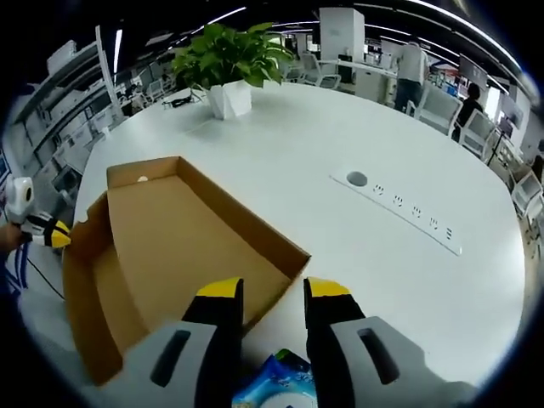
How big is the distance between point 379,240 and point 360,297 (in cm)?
8.7

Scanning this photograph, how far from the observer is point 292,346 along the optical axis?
145 mm

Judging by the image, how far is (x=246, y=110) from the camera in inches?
21.66

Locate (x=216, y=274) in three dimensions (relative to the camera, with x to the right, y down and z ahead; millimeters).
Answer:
(-59, 77, 169)

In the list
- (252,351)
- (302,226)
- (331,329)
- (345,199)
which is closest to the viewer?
(331,329)

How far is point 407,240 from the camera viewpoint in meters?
0.209

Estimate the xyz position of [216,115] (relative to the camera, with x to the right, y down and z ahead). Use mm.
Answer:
(-193, -294, 543)

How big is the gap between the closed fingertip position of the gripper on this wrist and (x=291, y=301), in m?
0.081

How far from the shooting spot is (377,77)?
1886 mm

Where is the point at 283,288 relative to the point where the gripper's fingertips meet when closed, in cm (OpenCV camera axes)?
(0.0, 3.8, 4.7)

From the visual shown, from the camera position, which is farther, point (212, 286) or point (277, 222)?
point (277, 222)

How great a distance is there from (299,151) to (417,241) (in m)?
0.289

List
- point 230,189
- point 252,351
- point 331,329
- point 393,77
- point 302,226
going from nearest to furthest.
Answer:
1. point 331,329
2. point 252,351
3. point 302,226
4. point 230,189
5. point 393,77

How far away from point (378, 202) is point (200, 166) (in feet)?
1.193

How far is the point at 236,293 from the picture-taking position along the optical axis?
3.35 inches

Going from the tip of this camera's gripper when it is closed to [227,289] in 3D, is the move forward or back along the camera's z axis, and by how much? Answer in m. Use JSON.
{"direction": "back", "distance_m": 0.039}

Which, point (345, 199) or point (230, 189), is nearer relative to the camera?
point (345, 199)

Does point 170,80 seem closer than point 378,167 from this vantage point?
No

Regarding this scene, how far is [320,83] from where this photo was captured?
7.097 ft

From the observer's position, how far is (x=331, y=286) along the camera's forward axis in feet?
0.301

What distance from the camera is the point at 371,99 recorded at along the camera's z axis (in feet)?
7.246

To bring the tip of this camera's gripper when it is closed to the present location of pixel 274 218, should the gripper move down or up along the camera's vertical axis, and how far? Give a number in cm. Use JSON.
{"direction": "up", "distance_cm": 2.9}

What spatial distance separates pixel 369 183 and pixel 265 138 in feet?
0.862

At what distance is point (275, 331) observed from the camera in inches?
6.28

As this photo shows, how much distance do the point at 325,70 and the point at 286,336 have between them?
423.7cm

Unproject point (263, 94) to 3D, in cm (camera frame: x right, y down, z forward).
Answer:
(-4.4, -47.8, 70.5)

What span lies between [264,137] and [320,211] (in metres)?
0.254
